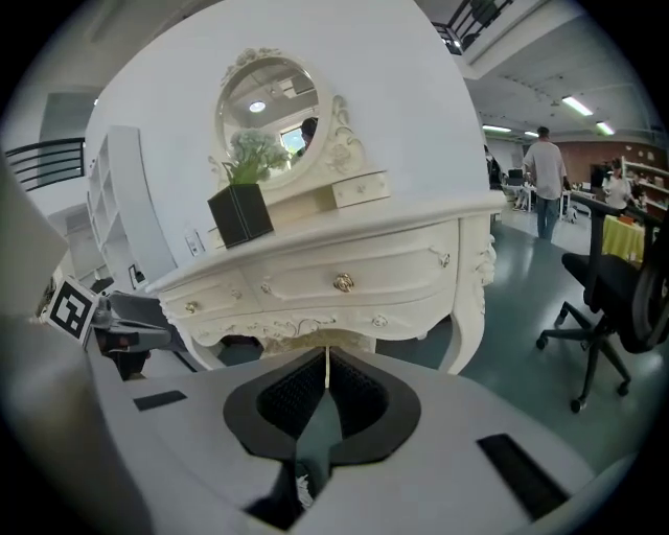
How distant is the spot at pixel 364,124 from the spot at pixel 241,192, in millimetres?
501 mm
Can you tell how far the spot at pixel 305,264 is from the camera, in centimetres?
25.2 cm
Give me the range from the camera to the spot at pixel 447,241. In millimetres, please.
204 mm
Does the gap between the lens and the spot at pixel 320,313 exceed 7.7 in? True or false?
true
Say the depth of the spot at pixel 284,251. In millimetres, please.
245 mm
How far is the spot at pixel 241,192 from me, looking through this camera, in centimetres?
27.8 cm
